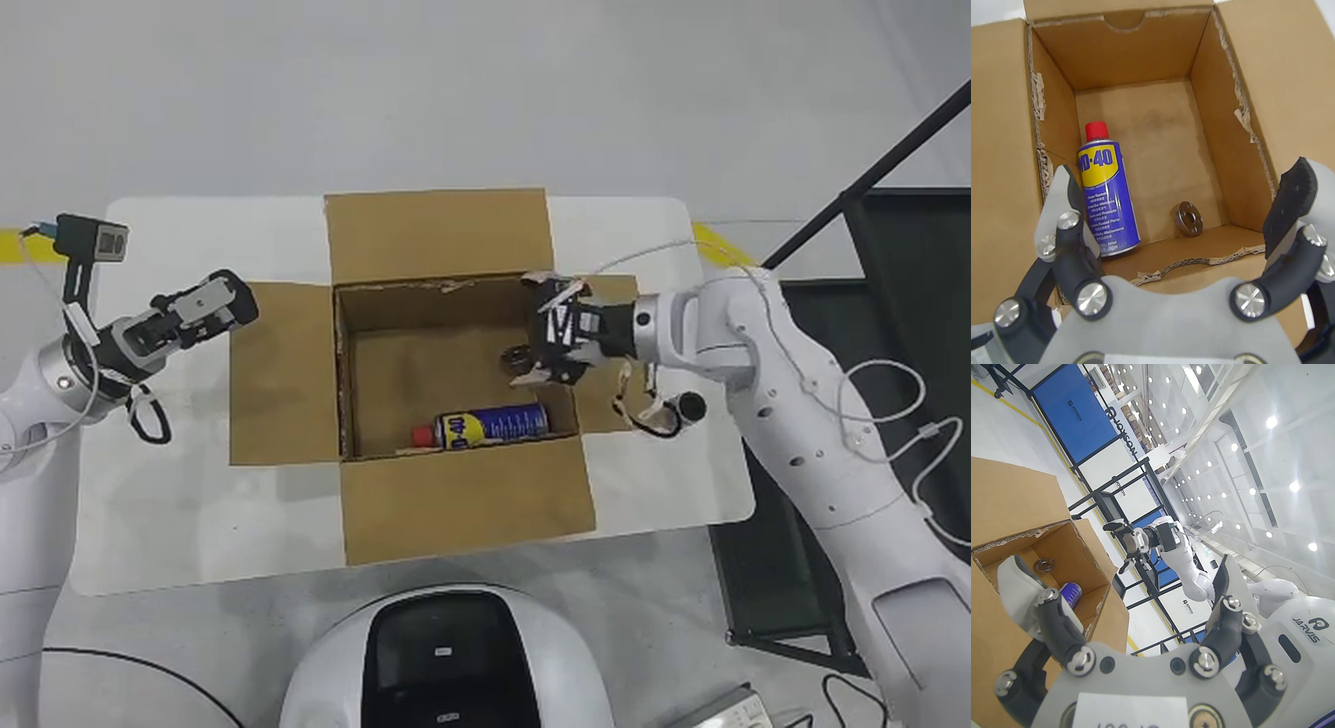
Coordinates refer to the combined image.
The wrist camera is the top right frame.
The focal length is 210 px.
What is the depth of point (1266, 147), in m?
0.225
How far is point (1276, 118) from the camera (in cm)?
22.8
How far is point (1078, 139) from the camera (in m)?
0.335
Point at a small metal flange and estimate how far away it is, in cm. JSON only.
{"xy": [1188, 219], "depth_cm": 32.4}
